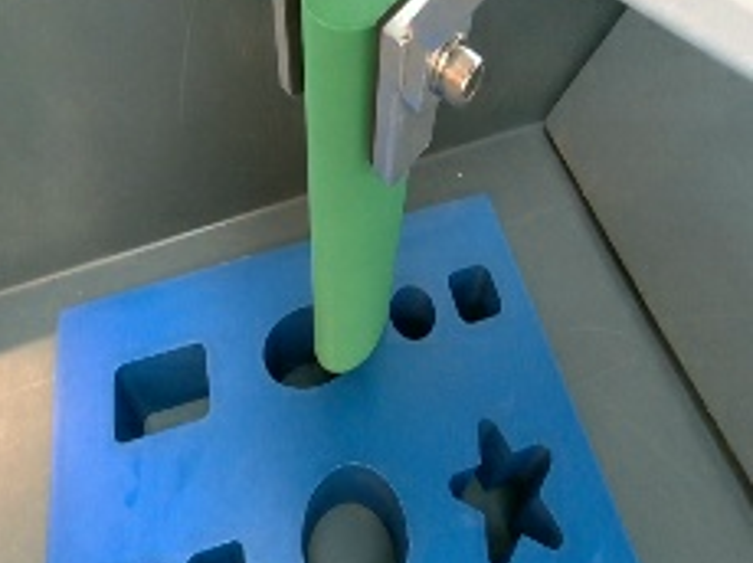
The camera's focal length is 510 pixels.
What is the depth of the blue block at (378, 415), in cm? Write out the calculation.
Physical size: about 23.6 cm
Endpoints: (57, 415), (574, 415)
Size in pixels = 574 - 57 = 517 px
Depth = focal length * physical size / size in pixels = 510 * 23.6 / 517 = 23.3 cm
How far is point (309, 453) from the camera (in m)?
0.225
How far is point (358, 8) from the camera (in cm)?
11.8
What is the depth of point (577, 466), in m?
0.220
